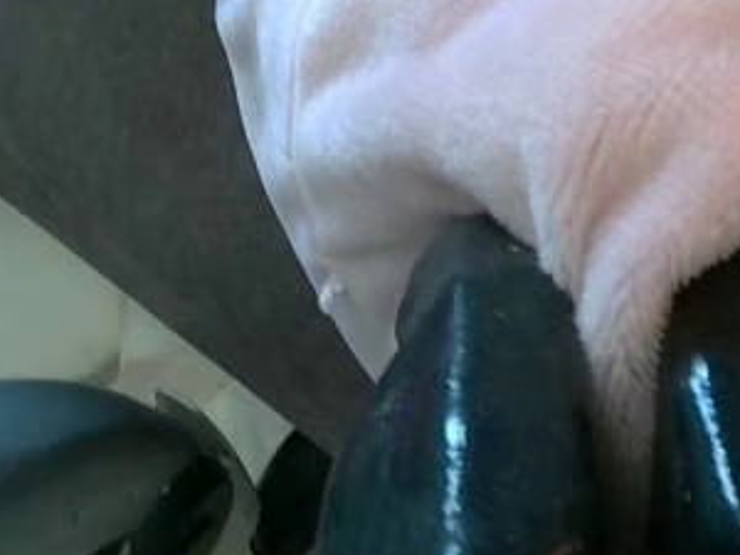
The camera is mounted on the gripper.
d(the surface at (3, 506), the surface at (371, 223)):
15 in
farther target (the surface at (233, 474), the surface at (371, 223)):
the surface at (233, 474)
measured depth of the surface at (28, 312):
42 in
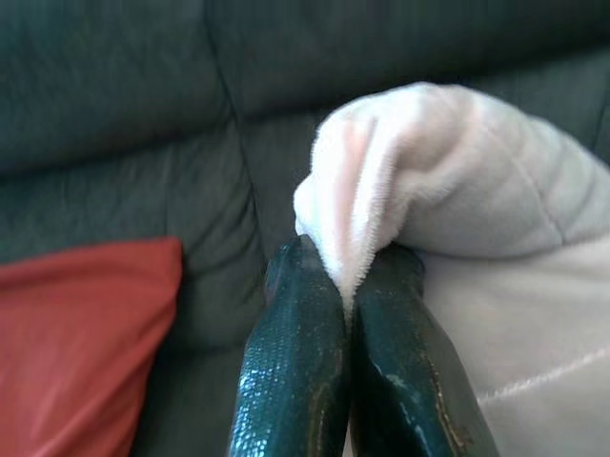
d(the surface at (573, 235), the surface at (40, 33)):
22 in
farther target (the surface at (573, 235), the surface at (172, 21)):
the surface at (172, 21)
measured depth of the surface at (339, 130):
3 in
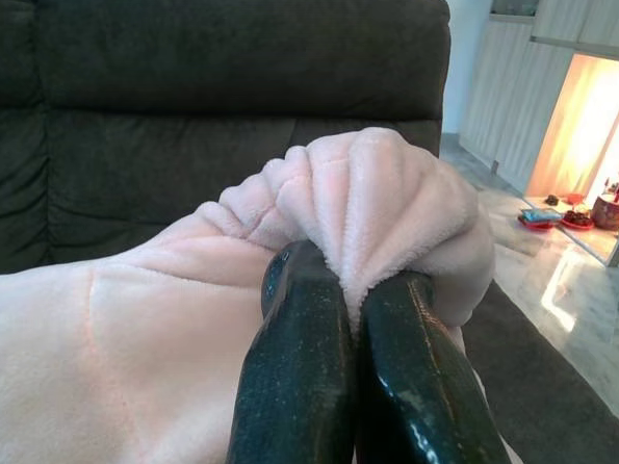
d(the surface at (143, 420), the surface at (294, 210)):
2 in
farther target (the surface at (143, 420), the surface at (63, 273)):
the surface at (63, 273)
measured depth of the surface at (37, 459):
3 in
